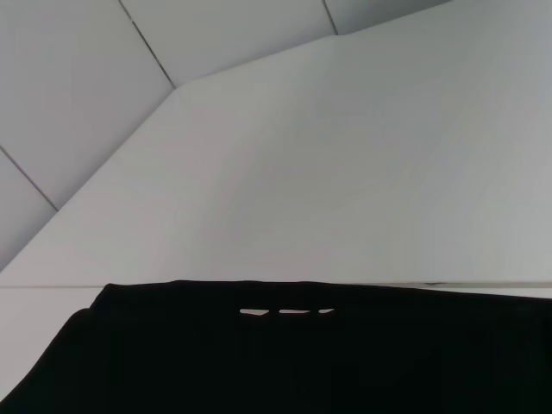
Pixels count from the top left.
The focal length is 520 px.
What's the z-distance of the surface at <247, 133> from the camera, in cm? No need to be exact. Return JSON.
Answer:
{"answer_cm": 80}
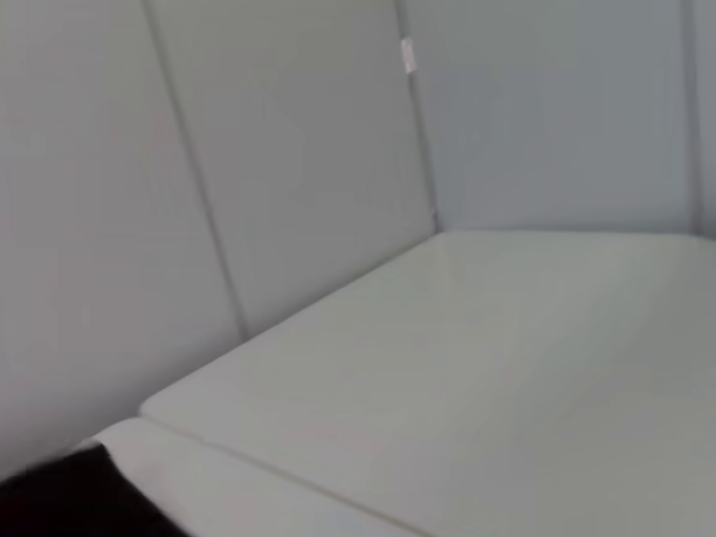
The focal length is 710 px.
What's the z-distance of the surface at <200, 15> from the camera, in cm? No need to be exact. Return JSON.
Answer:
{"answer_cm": 84}
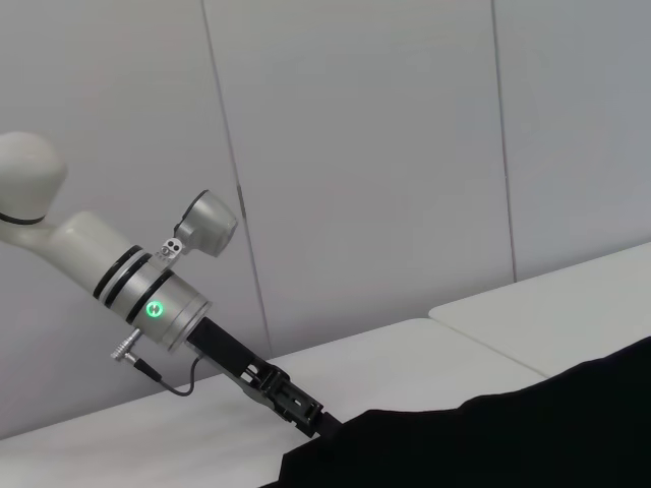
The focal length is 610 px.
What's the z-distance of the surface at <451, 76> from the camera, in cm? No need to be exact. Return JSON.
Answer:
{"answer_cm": 86}
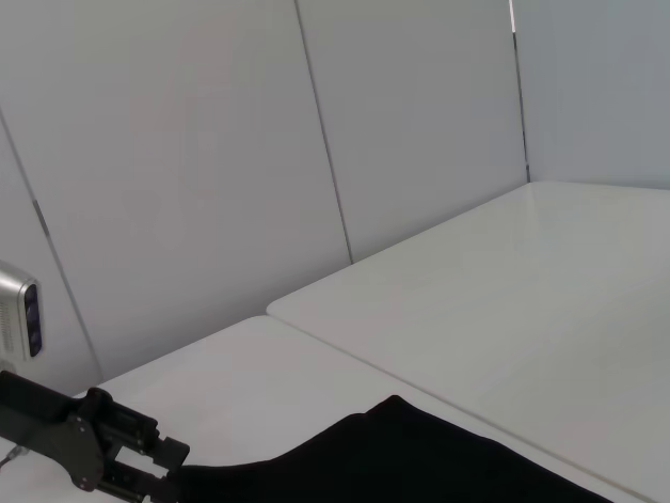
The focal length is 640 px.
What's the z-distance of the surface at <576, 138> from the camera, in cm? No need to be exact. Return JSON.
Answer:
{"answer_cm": 106}
